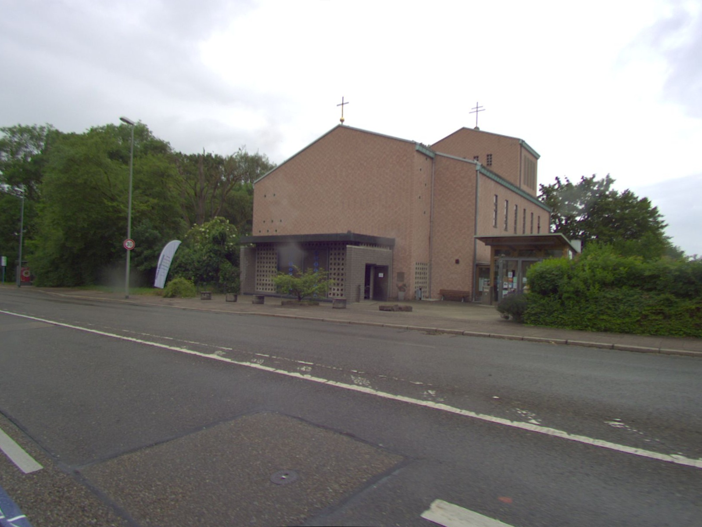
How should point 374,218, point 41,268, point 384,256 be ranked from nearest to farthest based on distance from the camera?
1. point 384,256
2. point 374,218
3. point 41,268

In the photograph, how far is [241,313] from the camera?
1784 centimetres

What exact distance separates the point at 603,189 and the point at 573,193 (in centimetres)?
350

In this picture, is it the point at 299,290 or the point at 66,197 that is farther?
the point at 66,197

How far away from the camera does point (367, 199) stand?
98.3 ft

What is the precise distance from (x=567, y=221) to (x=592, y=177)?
5881mm

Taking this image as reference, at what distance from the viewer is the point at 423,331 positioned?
12.5m

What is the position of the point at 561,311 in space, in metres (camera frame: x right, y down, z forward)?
(6.18, 1.38, 13.23)

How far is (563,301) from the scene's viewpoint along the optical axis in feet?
44.3

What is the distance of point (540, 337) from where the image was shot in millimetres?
11029

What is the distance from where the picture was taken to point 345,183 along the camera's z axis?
31003 millimetres

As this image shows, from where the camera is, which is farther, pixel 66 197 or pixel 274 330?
pixel 66 197

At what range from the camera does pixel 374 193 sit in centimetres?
2956

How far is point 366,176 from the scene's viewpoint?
29990 mm

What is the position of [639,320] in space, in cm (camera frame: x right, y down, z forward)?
(765, 148, 1206)

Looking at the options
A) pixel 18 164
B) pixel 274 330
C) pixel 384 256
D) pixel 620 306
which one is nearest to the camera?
pixel 274 330

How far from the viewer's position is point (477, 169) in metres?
28.4

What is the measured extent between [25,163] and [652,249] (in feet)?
221

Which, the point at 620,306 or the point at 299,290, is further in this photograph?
the point at 299,290

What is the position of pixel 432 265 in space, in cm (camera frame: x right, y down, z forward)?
(543, 9, 2974)

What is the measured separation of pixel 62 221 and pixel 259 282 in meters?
16.0

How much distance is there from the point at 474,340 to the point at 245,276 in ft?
71.9

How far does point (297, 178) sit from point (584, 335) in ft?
84.5
